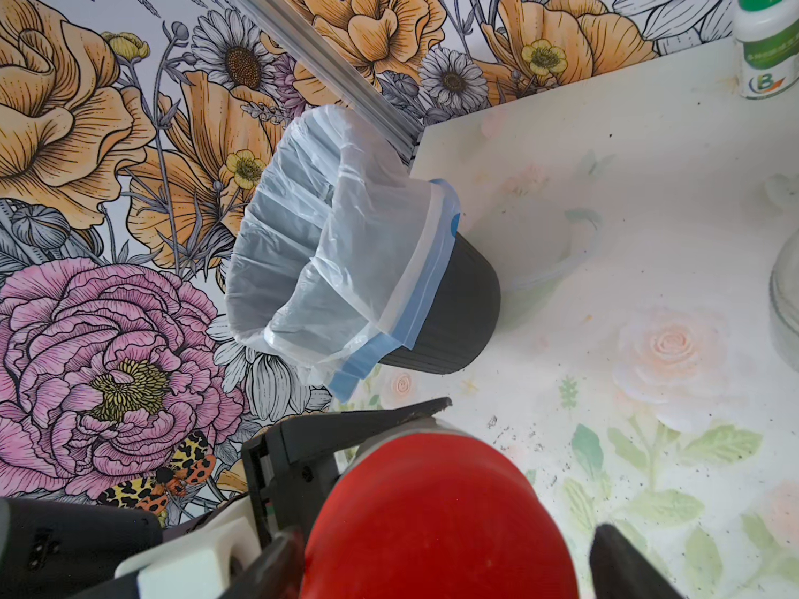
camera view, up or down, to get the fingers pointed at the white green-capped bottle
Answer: up
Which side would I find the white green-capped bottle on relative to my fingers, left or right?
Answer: right
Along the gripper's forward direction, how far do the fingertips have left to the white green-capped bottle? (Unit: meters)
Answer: approximately 0.304 metres
